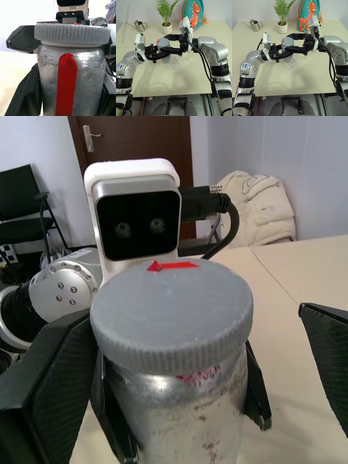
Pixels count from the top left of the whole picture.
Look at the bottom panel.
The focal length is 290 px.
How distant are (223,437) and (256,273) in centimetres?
52.3

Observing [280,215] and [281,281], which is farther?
[280,215]

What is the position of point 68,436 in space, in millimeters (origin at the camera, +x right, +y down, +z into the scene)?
(-25, 35, 69)

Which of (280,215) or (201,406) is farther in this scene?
(280,215)

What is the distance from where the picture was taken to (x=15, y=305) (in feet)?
0.794

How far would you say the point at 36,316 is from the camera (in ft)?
0.781

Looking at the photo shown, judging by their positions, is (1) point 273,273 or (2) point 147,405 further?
(1) point 273,273

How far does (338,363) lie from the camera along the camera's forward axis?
3.02 inches

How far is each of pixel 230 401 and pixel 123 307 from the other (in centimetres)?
4.3

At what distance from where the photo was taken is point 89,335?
77 mm

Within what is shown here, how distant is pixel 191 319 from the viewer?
0.074 m

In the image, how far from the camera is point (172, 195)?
0.134m

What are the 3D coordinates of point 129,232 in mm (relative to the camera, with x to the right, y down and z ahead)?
(-22, -28, 142)

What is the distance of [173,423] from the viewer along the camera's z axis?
83 mm

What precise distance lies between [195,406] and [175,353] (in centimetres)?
2.2

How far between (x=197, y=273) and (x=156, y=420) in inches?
1.81

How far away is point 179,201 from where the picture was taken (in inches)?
5.41
